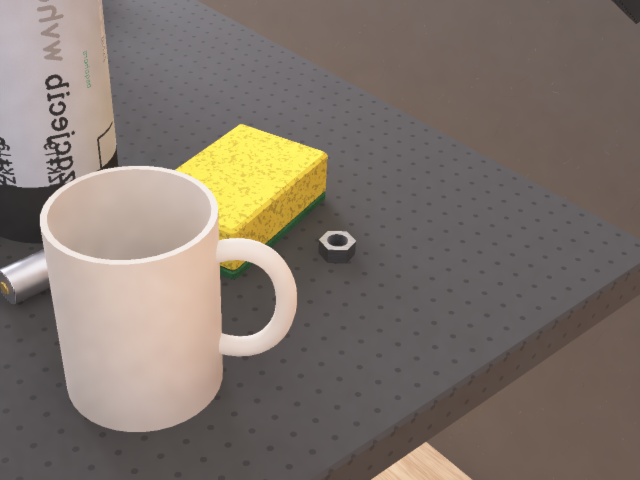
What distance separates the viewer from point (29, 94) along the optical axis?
505 mm

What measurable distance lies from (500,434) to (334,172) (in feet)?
2.653

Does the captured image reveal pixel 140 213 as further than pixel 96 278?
Yes

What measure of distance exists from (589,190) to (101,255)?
0.723 m

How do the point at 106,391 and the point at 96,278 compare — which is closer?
the point at 96,278

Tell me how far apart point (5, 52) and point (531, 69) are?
703mm

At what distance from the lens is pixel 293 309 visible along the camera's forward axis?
441 millimetres

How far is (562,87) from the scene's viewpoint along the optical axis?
103.3 centimetres

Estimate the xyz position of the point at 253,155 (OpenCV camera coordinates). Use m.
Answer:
(-0.042, -0.053, 0.586)

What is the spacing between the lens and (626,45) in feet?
3.124

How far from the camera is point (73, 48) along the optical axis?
0.505 meters

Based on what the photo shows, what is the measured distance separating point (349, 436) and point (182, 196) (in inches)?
5.51

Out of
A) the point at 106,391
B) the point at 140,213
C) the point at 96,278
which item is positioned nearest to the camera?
the point at 96,278

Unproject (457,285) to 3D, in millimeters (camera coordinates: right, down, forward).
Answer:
(80, 27, 545)

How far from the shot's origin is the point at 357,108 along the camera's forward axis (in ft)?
2.355

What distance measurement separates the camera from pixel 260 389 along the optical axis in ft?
1.542

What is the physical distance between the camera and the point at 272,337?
1.476 ft
